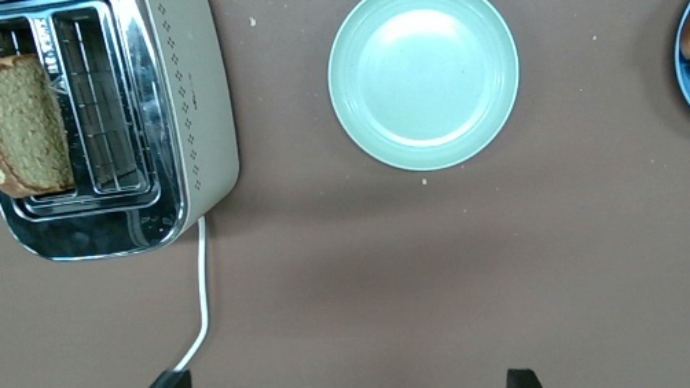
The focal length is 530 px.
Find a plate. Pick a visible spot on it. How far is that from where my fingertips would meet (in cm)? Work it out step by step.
Where the fingertips would meet: at (351, 380), depth ≈ 16.4 cm
Plate: at (425, 57), depth ≈ 56.7 cm
Forward = object depth - fingertip depth = 56.7 - 16.4 = 40.3 cm
Right of the fingertips ≈ 5.3 cm
Down from the fingertips ≈ -19.2 cm
Distance = √(forward² + right² + down²) = √(40.3² + 5.3² + (-19.2)²) = 45.0 cm
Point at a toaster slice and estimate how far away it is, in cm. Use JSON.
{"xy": [10, 105], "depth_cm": 38.1}
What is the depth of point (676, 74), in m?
0.577
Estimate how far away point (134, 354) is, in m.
0.651
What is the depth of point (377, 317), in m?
0.640
